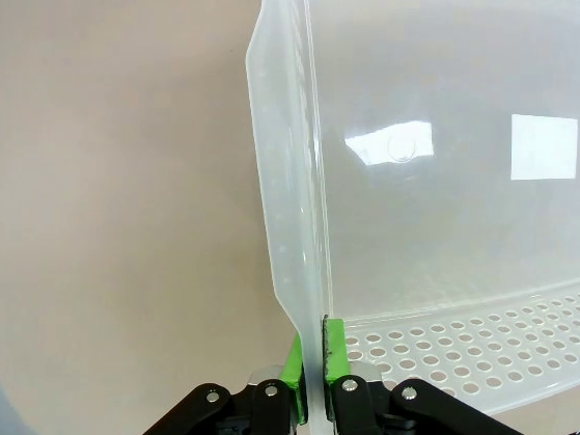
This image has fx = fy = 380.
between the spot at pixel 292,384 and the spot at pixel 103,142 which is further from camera The spot at pixel 103,142
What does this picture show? A black gripper with green fingertips is holding the edge of a translucent white plastic container with rows of holes, above a plain beige surface.
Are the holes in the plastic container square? No, the holes in the plastic are rounded.
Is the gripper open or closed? Closed on the container's edge.
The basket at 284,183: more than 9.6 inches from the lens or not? No
